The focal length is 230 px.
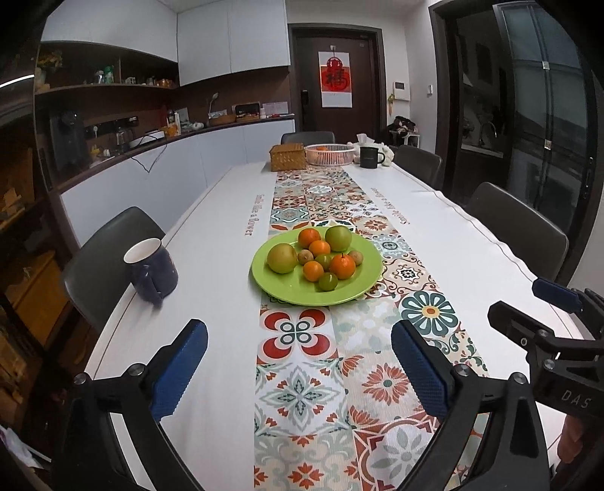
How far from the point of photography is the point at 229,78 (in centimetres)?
169.6

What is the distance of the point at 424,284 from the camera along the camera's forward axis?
0.344m

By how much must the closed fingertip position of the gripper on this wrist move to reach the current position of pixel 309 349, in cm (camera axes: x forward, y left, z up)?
(14.0, -1.3, -7.9)

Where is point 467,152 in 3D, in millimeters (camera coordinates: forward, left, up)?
(1599, -1582, 989)

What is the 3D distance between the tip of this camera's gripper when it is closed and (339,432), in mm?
153

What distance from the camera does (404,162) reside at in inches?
38.53

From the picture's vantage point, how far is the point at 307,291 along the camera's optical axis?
0.349 meters

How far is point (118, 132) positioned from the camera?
1.075 meters

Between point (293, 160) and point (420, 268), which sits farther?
point (293, 160)

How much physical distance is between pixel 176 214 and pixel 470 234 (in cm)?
162.2

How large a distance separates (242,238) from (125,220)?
339 mm

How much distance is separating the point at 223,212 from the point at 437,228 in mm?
586

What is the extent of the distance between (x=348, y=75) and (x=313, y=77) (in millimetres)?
378

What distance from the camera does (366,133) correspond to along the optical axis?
225.9 cm

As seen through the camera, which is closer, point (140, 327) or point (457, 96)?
point (140, 327)

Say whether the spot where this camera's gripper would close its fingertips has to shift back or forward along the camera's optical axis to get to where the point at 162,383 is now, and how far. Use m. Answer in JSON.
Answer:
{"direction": "back", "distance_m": 0.066}

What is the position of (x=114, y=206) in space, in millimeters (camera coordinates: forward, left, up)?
(819, 873, 237)

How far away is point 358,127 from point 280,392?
263.2 centimetres

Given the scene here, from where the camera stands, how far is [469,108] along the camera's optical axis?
1755 millimetres

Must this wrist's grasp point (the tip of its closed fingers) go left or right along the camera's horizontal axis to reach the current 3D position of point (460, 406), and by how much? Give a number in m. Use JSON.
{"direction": "right", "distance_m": 0.050}

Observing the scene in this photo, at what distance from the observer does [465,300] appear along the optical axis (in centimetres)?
30.3

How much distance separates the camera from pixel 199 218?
0.633 metres

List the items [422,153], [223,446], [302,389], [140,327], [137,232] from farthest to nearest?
[422,153]
[137,232]
[140,327]
[302,389]
[223,446]

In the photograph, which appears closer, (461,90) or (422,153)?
(422,153)

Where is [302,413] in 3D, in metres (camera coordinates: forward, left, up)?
(0.201, -0.004, -0.162)

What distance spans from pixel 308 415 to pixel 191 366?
167mm

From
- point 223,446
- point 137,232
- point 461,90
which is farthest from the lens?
point 461,90
